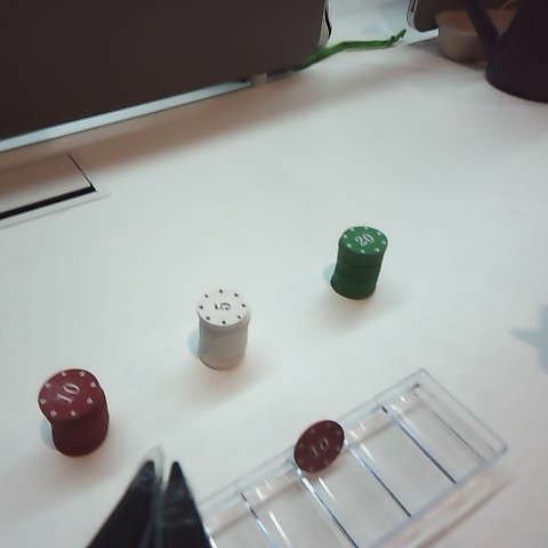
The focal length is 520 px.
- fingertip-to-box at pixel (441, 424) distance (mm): 339
